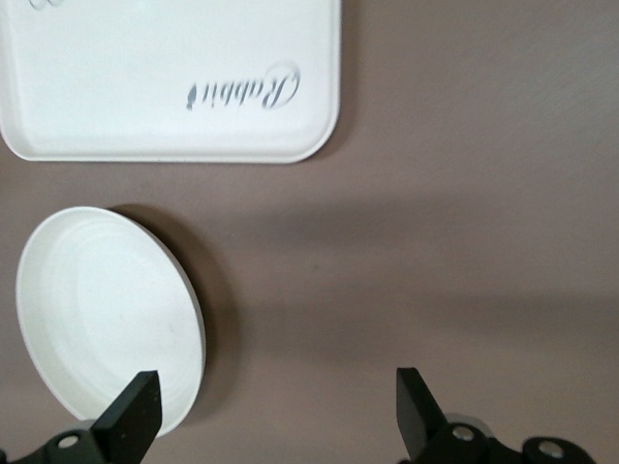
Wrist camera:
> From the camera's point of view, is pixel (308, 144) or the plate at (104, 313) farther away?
The plate at (104, 313).
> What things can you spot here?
A round white dish, a white tray with script lettering, and two black gripper fingers.
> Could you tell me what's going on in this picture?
A gripper with two black fingers is reaching over a plain brownish surface. A round white dish sits at the left, with the left finger overlapping its edge, and part of a white rounded-corner tray with grey script lettering shows at the top left. The right side of the surface is mostly empty apart from soft shadows.
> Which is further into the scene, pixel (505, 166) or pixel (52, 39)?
Pixel (52, 39) is the farther one.
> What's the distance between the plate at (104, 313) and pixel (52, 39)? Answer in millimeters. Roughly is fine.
Roughly 227 mm.
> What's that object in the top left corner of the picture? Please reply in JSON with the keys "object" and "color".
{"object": "tray with rounded corners", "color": "white"}
